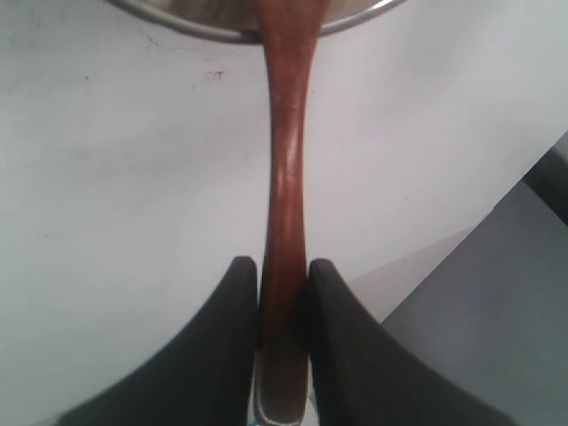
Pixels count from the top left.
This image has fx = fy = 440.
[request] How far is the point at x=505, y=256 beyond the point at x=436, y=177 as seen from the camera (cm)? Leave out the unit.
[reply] 60.4
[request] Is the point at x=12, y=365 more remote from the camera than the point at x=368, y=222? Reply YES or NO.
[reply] NO.
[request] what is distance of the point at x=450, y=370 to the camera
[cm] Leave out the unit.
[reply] 110.3
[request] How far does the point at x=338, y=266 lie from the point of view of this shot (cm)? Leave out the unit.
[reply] 47.6
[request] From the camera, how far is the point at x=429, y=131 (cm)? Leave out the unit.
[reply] 35.2
